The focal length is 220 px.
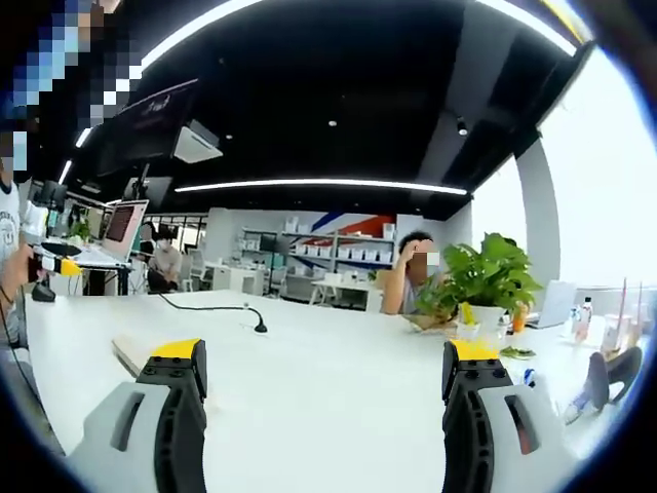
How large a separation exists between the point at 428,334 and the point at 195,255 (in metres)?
4.001

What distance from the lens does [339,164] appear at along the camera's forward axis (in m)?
3.617

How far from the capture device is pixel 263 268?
4648 millimetres

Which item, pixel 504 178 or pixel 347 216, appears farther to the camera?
pixel 347 216

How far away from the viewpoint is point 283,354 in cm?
43.6

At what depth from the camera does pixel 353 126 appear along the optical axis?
2.563 m

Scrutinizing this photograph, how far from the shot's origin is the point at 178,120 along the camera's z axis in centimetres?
54.8

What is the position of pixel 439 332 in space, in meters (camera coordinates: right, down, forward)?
(0.426, 0.325, 0.685)

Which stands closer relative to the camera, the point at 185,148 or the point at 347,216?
the point at 185,148

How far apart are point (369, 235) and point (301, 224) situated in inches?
70.02

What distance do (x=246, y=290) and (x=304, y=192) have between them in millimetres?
2688

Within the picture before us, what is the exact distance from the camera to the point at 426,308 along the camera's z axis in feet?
2.315

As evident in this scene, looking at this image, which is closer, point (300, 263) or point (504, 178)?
point (504, 178)

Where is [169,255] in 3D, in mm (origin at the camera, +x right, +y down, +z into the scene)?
(-1888, 115, 2123)

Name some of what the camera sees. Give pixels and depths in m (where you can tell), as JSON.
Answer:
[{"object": "potted plant", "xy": [482, 278], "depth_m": 0.515}, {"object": "laptop", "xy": [554, 303]}, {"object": "seated person", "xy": [411, 272]}]

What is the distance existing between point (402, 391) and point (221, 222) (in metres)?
6.214

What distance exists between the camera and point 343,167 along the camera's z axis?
12.171 feet

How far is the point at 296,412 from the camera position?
0.229 m
